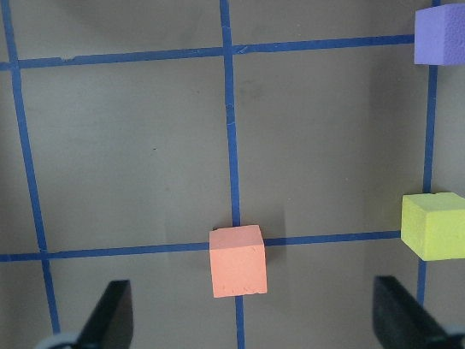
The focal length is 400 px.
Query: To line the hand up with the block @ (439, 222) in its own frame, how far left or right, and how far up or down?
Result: Right by 0.223 m and down by 0.057 m.
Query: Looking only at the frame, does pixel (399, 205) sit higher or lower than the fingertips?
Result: Higher.
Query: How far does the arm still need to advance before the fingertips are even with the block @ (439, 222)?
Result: 0.263 m.
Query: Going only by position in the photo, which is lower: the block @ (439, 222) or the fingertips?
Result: The fingertips.
